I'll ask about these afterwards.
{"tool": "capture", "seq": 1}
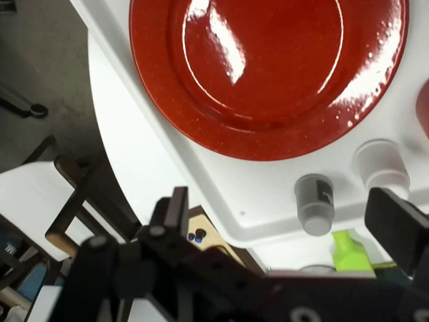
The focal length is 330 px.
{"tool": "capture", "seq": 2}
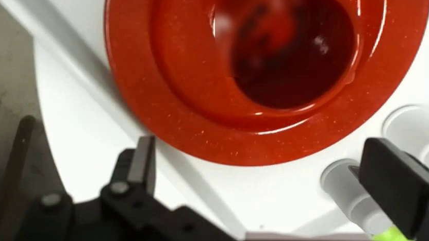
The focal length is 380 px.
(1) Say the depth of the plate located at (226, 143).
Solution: Approx. 36.1 centimetres
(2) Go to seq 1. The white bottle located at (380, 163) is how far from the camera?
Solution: Approx. 31.8 centimetres
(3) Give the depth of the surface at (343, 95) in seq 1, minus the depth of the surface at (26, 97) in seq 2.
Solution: -85.2 centimetres
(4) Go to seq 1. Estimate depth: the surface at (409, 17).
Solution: Approx. 28.5 centimetres
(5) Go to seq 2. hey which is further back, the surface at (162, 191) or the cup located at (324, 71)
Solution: The surface at (162, 191)
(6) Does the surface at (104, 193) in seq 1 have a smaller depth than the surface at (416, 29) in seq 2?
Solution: No
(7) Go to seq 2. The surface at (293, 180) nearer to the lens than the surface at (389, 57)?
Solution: No
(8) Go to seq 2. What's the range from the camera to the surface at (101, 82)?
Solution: Approx. 31.7 centimetres
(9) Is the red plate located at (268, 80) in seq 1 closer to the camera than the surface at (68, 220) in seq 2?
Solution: No
